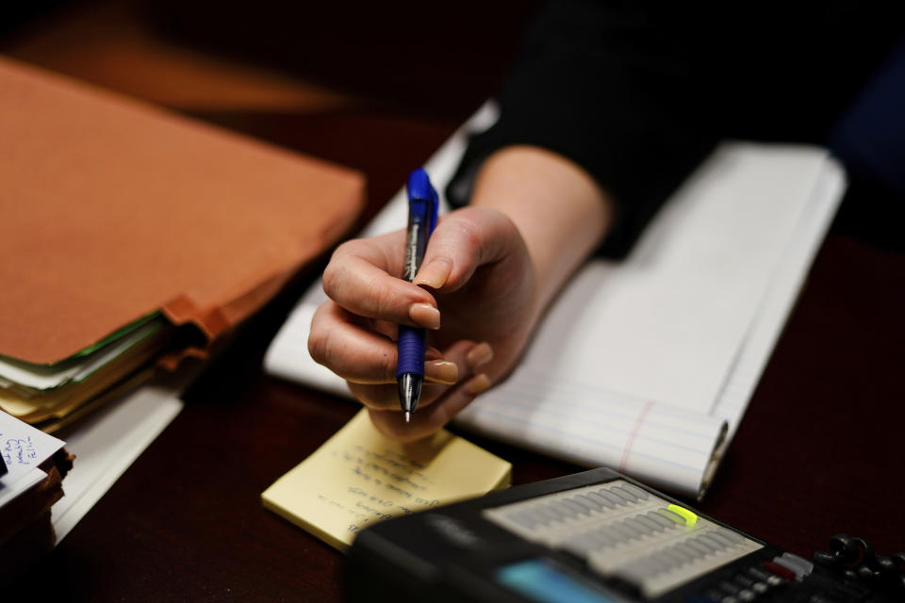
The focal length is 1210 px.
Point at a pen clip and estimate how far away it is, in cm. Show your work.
Location: (424, 195)
Edges: (414, 170), (436, 227)
Span in pixels = √((436 - 414)² + (227 - 170)²) = 61 px
Real span ≈ 2.7 cm
Depth = focal length × real span / span in pixels = 1210 × 2.7 / 61 = 53.6 cm
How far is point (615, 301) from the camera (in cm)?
62.3
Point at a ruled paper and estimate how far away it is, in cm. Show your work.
Location: (647, 319)
Edges: (270, 371), (840, 197)
Span in pixels = √((840 - 270)² + (371 - 197)²) = 596 px
Real span ≈ 29.6 cm
Depth = focal length × real span / span in pixels = 1210 × 29.6 / 596 = 60.1 cm
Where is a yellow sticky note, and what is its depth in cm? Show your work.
Location: (380, 480)
Edges: (261, 498), (508, 463)
Span in pixels = √((508 - 261)² + (498 - 463)²) = 249 px
Real span ≈ 10.7 cm
Depth = focal length × real span / span in pixels = 1210 × 10.7 / 249 = 52.0 cm
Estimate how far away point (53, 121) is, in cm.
70.2
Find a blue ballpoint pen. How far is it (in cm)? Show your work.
Location: (413, 264)
Edges: (407, 422), (420, 168)
Span in pixels = √((420 - 407)² + (422 - 168)²) = 254 px
Real span ≈ 10.8 cm
Depth = focal length × real span / span in pixels = 1210 × 10.8 / 254 = 51.4 cm
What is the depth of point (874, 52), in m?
0.75
